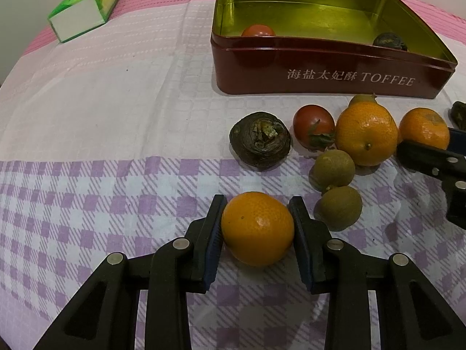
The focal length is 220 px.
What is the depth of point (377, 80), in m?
0.160
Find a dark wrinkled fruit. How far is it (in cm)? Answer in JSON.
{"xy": [258, 137], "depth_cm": 12.7}
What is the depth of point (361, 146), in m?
0.121
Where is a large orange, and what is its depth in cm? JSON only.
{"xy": [256, 223], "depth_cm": 8.7}
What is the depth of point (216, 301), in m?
0.097
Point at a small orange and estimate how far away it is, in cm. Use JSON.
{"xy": [422, 124], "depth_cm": 12.1}
